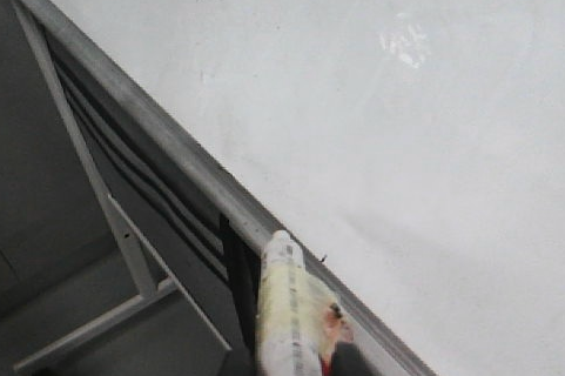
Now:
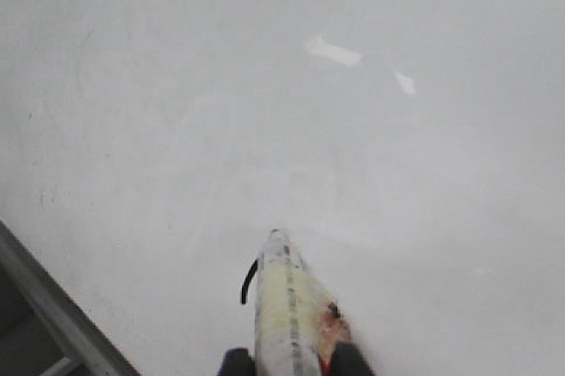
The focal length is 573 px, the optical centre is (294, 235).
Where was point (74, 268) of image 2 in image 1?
[229, 138]
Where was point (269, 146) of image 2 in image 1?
[457, 2]
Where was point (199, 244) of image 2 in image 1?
[367, 105]
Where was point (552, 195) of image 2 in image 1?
out of view
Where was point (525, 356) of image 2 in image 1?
out of view
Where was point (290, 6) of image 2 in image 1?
out of view
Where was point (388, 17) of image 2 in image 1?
out of view
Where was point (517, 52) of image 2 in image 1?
out of view
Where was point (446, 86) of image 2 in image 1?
out of view
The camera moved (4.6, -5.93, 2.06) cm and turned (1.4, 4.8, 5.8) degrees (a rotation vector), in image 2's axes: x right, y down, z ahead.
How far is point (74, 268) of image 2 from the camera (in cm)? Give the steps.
Same point in image 1: (229, 138)
Lens distortion: small
Without the rotation = (229, 138) rotated by (-1.4, -4.8, -5.8) degrees = (171, 161)
Parallax in y = 161 − 268 = -107 px
Pixels from centre = 161 − 235 = -74 px
Depth = (focal length × move down − pixels from centre × move ahead) ÷ parallax = (573 × (-5.93) − (-74) × 2.06) ÷ (-107) = (-3397.89 − (-152.44)) ÷ (-107) = -3245.45 ÷ (-107) = 30.3 cm
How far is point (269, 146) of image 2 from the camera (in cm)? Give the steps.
Same point in image 1: (457, 2)
Lens distortion: small
Without the rotation = (457, 2) rotated by (-1.4, -4.8, -5.8) degrees = (382, 10)
Parallax in y = 10 − 146 = -136 px
Pixels from centre = 10 − 235 = -225 px
Depth = (focal length × move down − pixels from centre × move ahead) ÷ parallax = (573 × (-5.93) − (-225) × 2.06) ÷ (-136) = (-3397.89 − (-463.5)) ÷ (-136) = -2934.39 ÷ (-136) = 21.6 cm
